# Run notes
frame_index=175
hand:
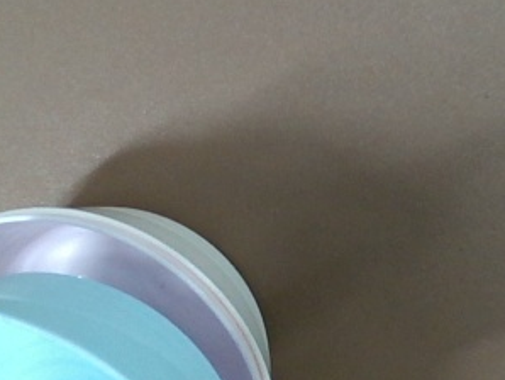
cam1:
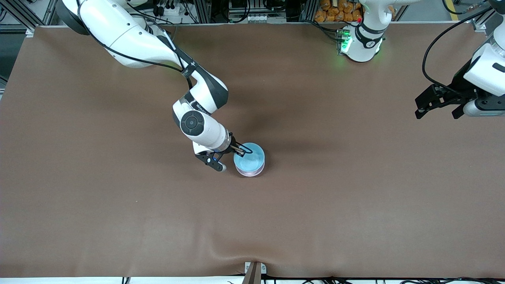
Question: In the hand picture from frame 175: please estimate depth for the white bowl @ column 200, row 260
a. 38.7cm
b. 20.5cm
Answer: b

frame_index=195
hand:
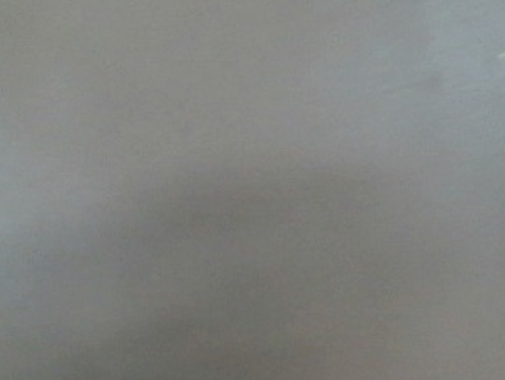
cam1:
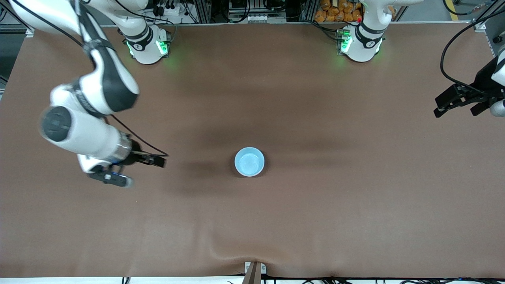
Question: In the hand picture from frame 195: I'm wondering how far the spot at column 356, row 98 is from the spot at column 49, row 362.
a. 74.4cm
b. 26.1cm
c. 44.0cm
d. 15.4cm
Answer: b

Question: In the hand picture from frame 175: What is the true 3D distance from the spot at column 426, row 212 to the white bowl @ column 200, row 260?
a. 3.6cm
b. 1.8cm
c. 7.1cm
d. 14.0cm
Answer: c

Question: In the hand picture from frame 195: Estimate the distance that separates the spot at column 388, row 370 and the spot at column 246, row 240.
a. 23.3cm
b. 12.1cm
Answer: b

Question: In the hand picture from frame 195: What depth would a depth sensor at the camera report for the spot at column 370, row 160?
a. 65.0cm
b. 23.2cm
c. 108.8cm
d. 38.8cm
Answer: d

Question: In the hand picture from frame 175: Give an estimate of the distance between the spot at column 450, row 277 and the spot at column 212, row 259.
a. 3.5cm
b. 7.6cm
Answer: b

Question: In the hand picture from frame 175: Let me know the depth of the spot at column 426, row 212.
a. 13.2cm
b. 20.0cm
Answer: b

